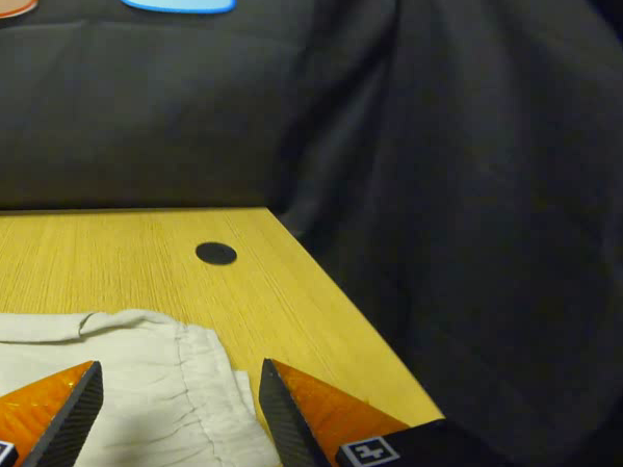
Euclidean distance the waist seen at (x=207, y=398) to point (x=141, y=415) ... 5 cm
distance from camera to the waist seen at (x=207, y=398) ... 21 cm
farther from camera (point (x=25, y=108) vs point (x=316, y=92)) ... point (x=316, y=92)
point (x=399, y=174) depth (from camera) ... 60 cm
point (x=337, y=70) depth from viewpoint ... 51 cm
